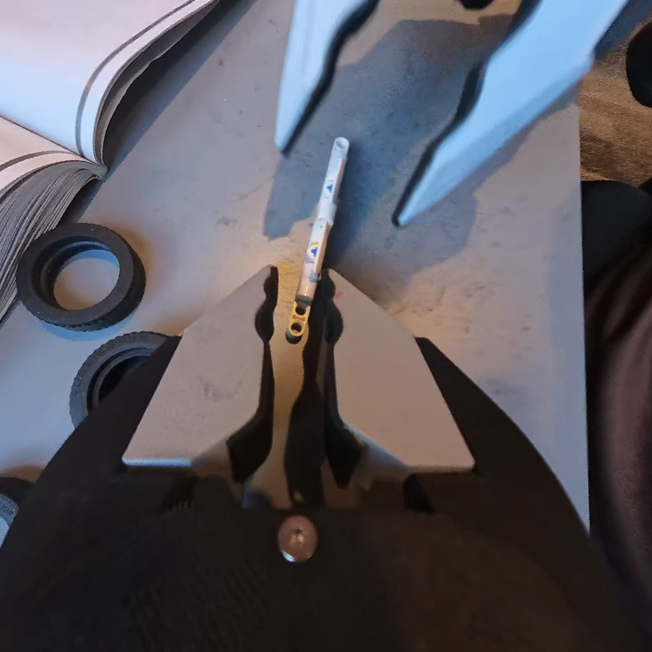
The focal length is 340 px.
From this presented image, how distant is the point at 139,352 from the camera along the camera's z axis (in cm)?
11.7

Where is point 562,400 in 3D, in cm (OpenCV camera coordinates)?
(11.0, 3.4, 17.1)

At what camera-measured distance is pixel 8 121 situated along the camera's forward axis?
128 millimetres

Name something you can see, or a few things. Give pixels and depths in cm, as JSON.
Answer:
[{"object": "counter", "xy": [204, 180], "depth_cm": 15.3}, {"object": "lego beam", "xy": [319, 236], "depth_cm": 13.9}, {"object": "open instruction book", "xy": [9, 84], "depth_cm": 12.2}]

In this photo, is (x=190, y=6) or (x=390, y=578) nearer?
(x=390, y=578)

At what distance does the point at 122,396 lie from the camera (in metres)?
0.075

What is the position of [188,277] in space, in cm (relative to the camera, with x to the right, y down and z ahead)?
(-6.2, -2.3, 14.4)

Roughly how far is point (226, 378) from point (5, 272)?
4.30 inches

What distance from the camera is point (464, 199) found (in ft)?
0.596

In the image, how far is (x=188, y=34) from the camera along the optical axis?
0.165m

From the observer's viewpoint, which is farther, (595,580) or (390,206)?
(390,206)

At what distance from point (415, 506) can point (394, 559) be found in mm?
17

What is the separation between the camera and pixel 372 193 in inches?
6.72

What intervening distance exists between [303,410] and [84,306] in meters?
0.102

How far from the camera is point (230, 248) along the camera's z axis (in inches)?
5.92

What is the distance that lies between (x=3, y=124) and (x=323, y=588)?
0.185m

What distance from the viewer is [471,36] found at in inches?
8.05

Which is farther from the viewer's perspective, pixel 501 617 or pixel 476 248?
pixel 476 248
